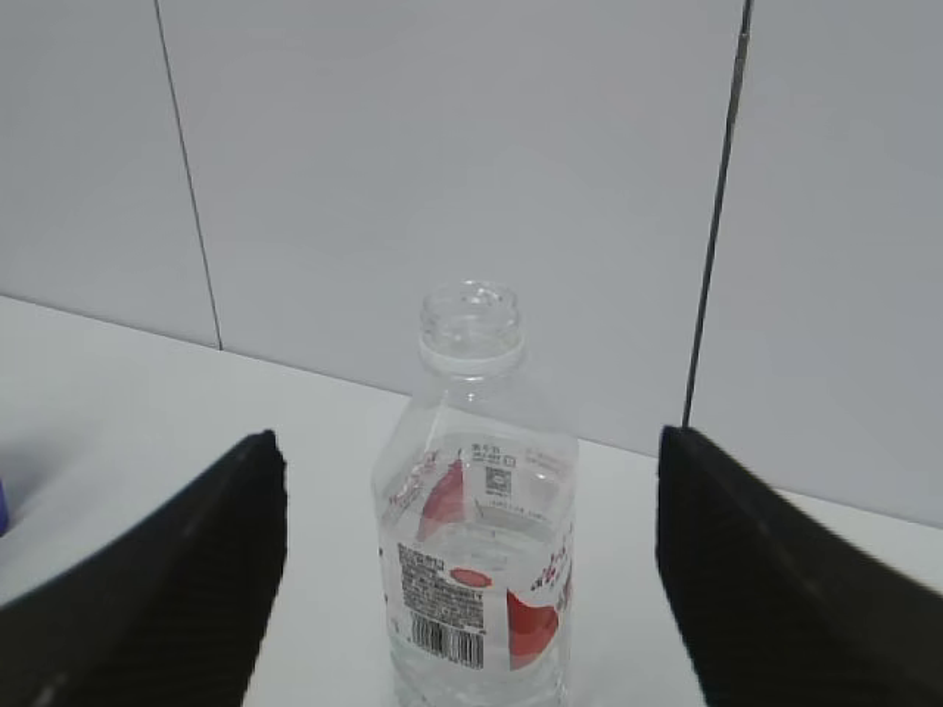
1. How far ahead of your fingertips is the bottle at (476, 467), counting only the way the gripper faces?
8.5 cm.
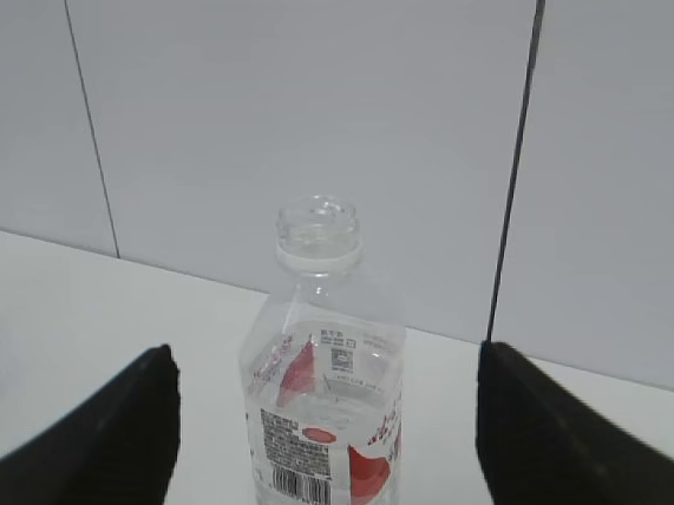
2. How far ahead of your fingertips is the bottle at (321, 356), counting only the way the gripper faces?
8.6 cm.
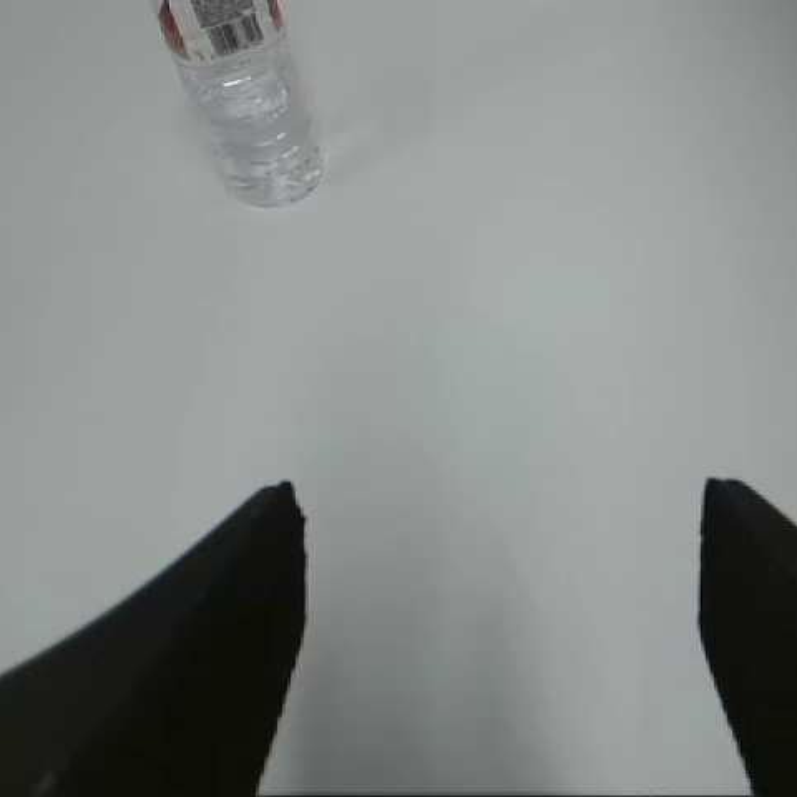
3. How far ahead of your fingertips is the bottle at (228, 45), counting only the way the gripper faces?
35.1 cm.
